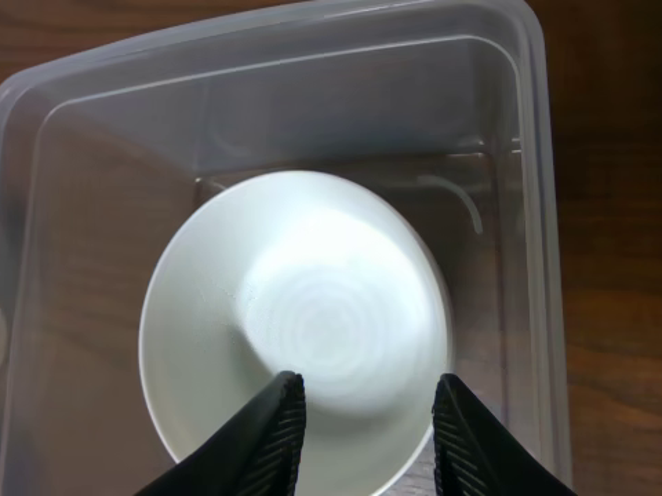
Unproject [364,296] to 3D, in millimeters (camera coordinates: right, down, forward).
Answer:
(14, 20, 180)

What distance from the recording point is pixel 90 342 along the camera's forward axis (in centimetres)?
18.4

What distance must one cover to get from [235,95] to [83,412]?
134mm

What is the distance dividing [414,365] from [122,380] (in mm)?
124

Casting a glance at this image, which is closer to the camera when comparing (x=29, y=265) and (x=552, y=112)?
(x=29, y=265)

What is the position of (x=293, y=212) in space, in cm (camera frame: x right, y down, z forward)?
(-1.4, -1.4, 17.4)

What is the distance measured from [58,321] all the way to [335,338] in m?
0.10

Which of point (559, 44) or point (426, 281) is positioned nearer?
point (426, 281)

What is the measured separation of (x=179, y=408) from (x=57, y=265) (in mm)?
70

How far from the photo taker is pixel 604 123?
6.97 inches

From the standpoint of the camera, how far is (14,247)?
0.16 meters

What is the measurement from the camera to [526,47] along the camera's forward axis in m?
0.10

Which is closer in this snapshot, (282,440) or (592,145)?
(282,440)

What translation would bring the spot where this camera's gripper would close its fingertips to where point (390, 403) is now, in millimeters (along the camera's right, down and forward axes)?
(16, 25, 75)

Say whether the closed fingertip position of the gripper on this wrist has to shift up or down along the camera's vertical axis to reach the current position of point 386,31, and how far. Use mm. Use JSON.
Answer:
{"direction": "up", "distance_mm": 91}

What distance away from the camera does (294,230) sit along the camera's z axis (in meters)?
0.18

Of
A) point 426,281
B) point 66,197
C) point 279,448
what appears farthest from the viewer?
point 66,197

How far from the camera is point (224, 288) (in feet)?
0.63

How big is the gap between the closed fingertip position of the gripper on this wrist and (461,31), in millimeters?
94

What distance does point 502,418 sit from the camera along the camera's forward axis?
0.18 m

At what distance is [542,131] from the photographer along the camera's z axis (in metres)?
0.10

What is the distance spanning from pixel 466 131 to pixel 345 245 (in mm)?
69

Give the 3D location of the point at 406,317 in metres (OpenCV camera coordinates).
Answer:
(0.029, 0.027, 0.170)

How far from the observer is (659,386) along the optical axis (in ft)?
0.53

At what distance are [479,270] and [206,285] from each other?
114 millimetres

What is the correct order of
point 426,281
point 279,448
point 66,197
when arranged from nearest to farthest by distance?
point 279,448, point 426,281, point 66,197

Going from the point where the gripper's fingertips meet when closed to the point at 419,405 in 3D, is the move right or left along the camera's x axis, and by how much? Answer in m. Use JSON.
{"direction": "right", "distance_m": 0.024}
